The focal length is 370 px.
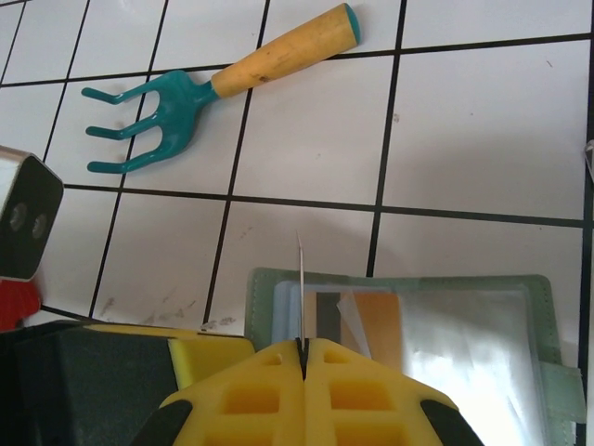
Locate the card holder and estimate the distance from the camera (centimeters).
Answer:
(464,325), 18.2 centimeters

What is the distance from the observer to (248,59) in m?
0.24

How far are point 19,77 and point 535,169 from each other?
0.46m

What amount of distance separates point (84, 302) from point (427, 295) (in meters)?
0.24

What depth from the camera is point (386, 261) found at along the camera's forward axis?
20.2cm

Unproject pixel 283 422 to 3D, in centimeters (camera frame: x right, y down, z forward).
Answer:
(-0.2, 3.1, 5.7)

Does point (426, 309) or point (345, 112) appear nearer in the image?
point (426, 309)

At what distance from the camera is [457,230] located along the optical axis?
0.631 ft

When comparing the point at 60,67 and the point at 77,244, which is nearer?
the point at 77,244

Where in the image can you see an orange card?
[376, 321]

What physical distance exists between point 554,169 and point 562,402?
0.359 feet

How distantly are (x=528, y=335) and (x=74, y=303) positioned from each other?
29.9 centimetres

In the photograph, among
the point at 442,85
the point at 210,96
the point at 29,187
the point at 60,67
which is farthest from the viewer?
the point at 60,67

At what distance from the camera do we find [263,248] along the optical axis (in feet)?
0.76

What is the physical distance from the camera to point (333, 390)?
69 mm

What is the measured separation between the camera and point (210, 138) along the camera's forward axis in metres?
0.26

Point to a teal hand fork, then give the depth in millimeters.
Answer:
(224, 84), 248 millimeters

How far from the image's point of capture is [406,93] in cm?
21.8

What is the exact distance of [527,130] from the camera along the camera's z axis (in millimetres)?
190

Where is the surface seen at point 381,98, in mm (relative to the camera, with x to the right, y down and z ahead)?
(52, -78, 223)
